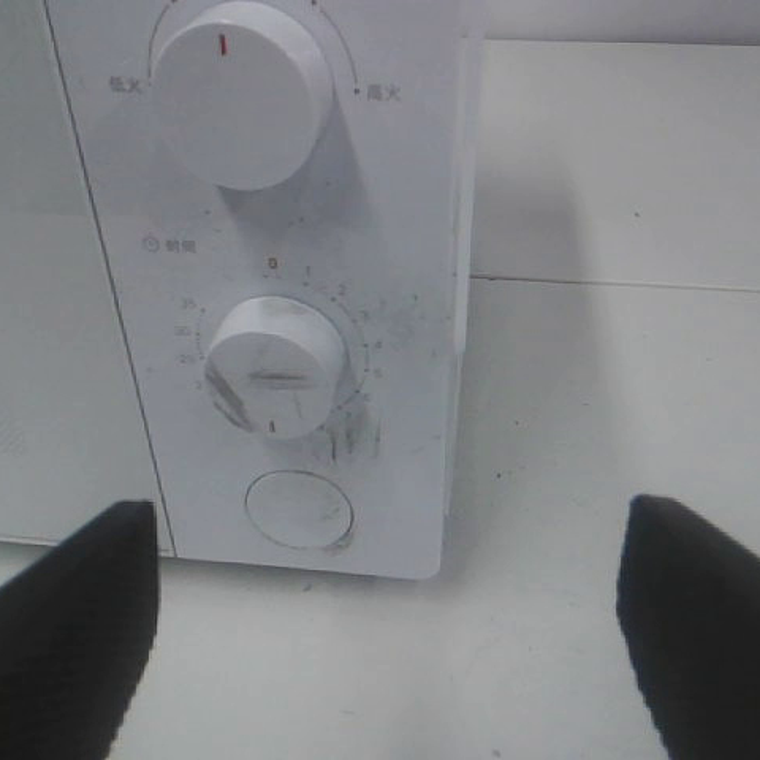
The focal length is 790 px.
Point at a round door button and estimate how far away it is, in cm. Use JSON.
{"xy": [300, 510], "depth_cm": 25.7}
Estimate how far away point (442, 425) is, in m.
0.231
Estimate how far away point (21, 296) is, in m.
0.225
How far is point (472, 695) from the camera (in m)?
0.253
